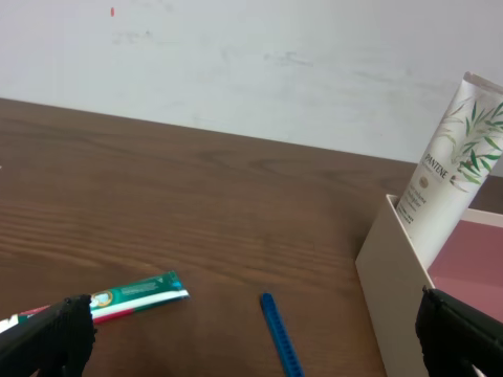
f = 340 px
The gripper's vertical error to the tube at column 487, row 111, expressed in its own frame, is 18 millimeters up.
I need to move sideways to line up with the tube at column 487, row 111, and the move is 165 millimeters right.
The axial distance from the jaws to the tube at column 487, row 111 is 164 millimeters.
